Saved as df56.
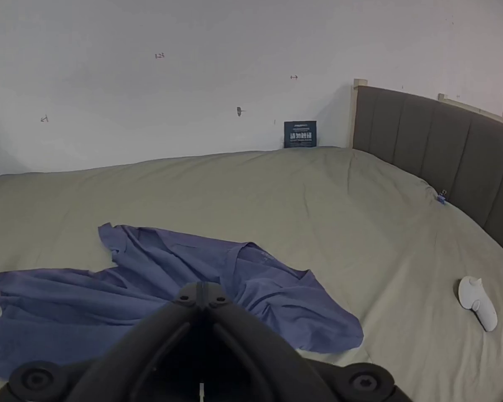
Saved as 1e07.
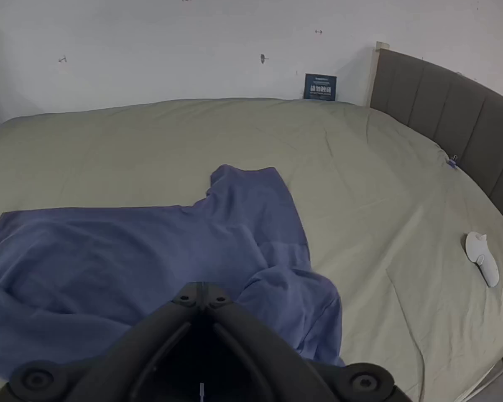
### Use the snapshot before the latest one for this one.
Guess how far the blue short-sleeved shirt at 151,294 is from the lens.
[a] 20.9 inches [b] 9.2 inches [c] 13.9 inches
[c]

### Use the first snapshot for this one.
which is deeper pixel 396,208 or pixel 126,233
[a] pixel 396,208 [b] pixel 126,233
[a]

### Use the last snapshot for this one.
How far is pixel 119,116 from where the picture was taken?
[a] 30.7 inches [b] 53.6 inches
[a]

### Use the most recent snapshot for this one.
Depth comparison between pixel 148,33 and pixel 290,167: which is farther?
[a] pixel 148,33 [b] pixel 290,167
[a]

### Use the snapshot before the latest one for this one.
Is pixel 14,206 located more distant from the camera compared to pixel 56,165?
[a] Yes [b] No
[b]

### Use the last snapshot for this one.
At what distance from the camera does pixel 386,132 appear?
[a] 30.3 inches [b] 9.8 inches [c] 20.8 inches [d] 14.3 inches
[a]

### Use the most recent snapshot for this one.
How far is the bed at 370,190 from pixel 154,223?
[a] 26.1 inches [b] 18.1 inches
[b]

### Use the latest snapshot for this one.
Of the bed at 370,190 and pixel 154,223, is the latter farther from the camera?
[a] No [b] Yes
[a]

